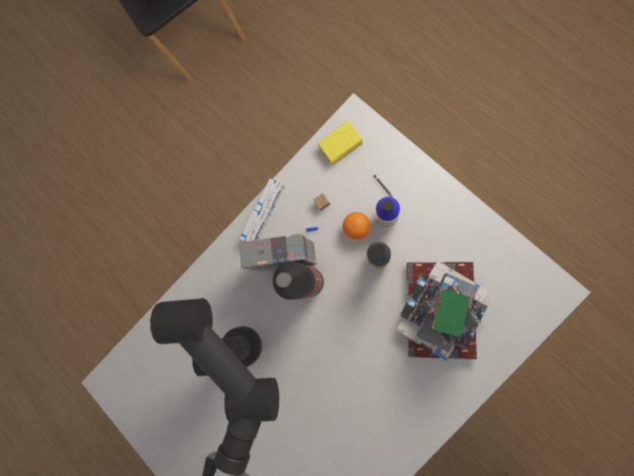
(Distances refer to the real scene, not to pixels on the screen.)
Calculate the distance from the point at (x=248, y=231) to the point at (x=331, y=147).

337 mm

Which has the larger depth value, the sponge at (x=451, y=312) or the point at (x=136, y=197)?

the point at (x=136, y=197)

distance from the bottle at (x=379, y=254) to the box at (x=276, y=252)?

244 mm

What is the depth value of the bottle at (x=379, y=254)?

918 mm

